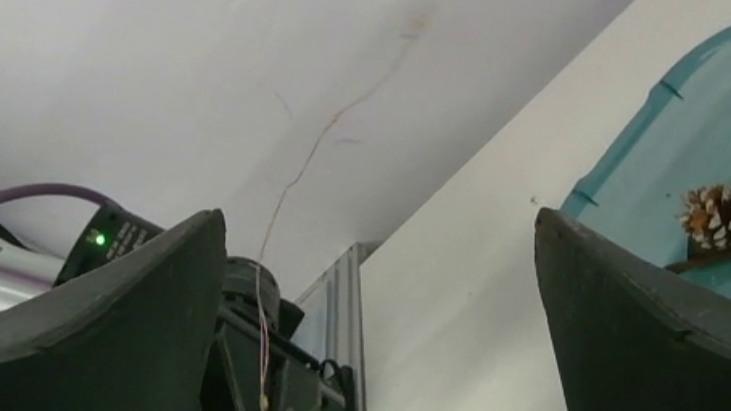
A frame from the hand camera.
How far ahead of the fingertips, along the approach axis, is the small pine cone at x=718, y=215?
14.2 cm more.
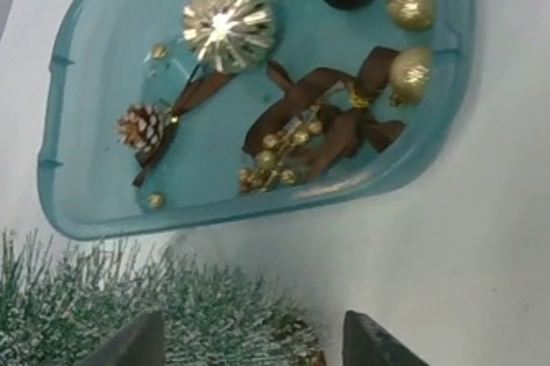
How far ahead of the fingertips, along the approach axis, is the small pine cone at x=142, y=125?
35.7 cm more.
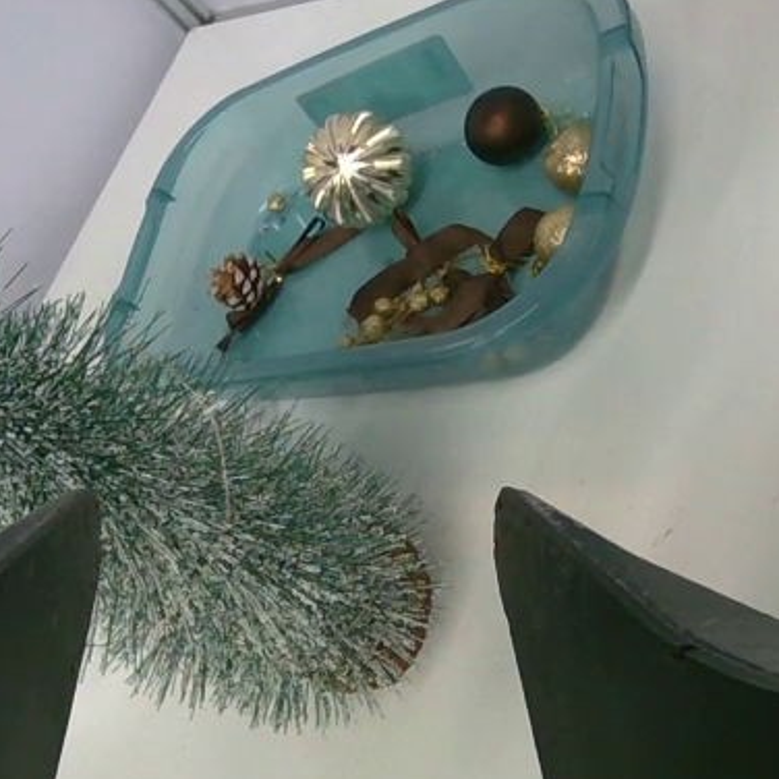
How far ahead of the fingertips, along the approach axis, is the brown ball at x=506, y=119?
36.2 cm more.
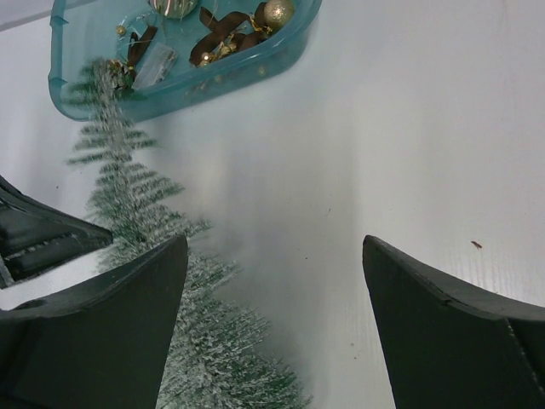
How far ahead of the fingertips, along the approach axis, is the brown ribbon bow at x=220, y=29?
37.3 cm more.
